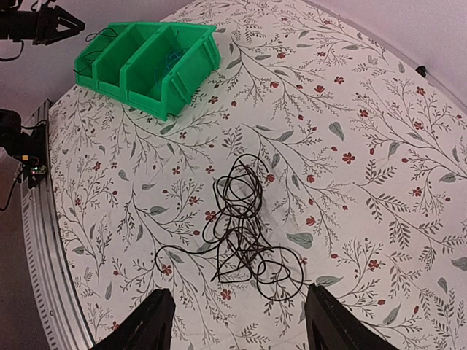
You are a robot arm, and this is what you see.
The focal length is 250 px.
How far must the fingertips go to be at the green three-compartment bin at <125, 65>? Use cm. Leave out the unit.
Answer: 44.2
